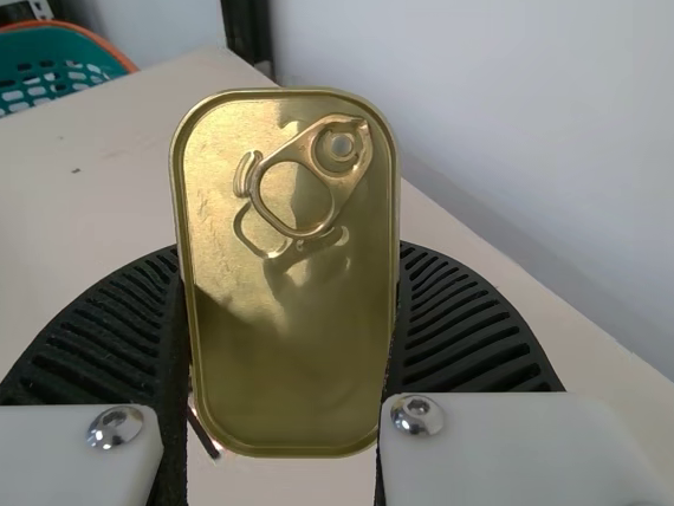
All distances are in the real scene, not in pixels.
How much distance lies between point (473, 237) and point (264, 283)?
29.9 cm

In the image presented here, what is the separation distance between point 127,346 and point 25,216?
37.4 centimetres

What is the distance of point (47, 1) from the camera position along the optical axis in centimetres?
100.0

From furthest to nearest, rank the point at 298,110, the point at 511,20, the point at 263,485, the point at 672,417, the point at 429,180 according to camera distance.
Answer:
the point at 429,180
the point at 511,20
the point at 672,417
the point at 263,485
the point at 298,110

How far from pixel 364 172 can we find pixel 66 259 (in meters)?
0.333

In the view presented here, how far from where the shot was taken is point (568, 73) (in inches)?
12.02

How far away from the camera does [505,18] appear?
32.0 centimetres

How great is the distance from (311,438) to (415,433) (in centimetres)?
5.6

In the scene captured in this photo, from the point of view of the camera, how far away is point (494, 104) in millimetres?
361

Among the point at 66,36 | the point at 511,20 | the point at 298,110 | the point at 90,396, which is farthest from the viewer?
the point at 66,36

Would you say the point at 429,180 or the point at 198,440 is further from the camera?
the point at 429,180

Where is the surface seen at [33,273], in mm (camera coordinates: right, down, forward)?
(-229, 16, 345)

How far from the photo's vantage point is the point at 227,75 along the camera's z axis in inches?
20.51

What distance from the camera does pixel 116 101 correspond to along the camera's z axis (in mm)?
487

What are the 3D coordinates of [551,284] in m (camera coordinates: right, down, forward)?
(0.181, 0.026, 0.393)

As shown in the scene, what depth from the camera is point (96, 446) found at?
0.058 meters

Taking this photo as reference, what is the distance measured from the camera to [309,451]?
112 millimetres

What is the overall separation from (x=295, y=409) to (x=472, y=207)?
0.352 metres

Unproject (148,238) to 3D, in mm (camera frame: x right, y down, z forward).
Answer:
(-151, -12, 369)

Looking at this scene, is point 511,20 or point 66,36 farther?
point 66,36

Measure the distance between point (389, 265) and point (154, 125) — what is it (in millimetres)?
427

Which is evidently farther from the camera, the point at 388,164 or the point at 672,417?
the point at 672,417

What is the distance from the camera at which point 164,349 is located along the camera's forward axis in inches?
3.31
